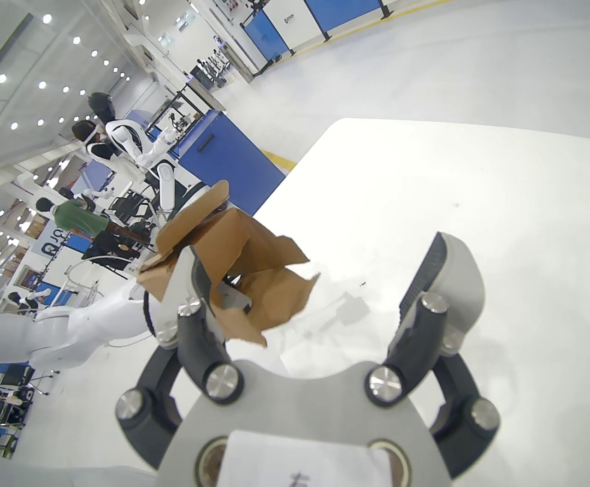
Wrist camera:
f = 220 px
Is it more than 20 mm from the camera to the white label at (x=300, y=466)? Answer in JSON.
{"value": true}
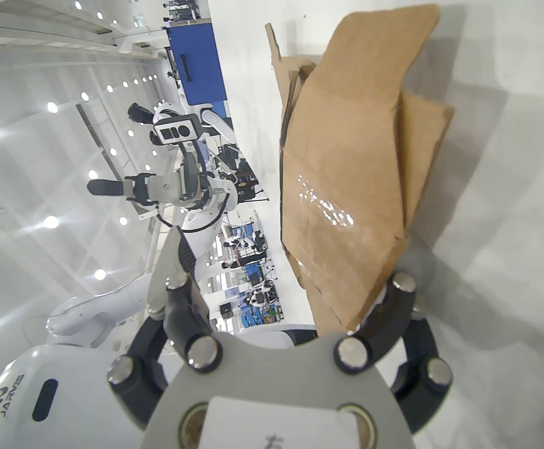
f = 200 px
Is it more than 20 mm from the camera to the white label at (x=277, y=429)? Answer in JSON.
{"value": true}
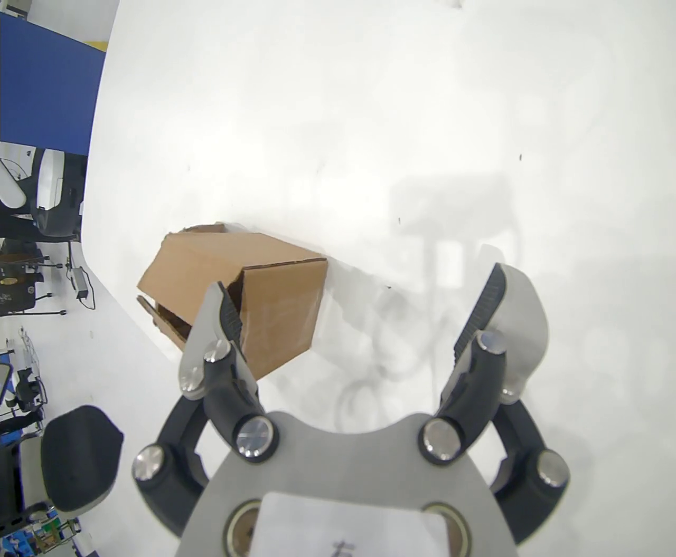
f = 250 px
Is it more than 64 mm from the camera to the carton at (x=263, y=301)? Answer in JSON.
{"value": true}
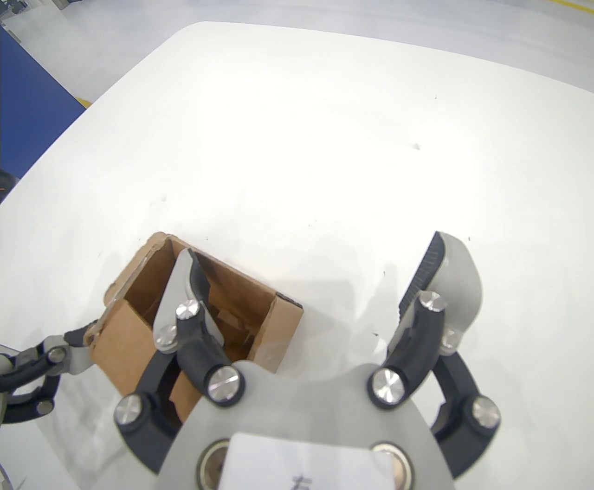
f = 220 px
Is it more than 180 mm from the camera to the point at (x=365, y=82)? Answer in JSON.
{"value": true}
